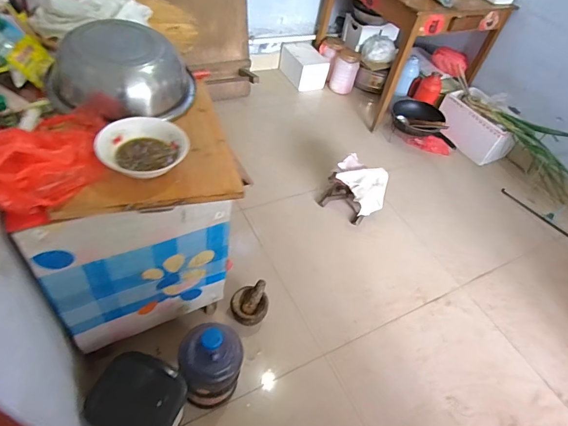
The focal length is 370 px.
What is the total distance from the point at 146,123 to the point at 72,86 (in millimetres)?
217

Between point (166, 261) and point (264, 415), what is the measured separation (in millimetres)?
615

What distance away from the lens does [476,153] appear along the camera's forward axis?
2.14m

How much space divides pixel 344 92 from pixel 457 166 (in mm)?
830

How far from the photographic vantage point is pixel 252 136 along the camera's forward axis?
237.5cm

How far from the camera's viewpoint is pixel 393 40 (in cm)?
225.2

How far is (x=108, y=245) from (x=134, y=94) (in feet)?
1.25

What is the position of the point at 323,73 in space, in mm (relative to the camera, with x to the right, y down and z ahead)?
(243, -868, 2331)

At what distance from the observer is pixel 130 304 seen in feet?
3.50

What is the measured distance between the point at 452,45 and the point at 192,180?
6.903ft

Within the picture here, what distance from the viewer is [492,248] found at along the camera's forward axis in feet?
5.99

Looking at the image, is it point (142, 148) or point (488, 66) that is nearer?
point (142, 148)

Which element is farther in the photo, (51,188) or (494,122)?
(494,122)

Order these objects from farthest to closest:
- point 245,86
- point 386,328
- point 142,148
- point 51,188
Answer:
point 245,86, point 386,328, point 142,148, point 51,188

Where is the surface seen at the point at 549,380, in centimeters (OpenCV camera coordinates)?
(100.8, 63.6, 141.6)

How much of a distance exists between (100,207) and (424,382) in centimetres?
124.1

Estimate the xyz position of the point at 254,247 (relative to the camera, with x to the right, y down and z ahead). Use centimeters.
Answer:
(-12.9, 14.9, 161.7)

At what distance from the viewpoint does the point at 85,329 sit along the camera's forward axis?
103.6cm

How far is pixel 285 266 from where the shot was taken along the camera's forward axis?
1582 millimetres

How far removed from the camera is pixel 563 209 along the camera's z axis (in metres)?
1.97

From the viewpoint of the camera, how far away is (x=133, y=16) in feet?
3.84

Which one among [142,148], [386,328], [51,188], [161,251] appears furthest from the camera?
[386,328]
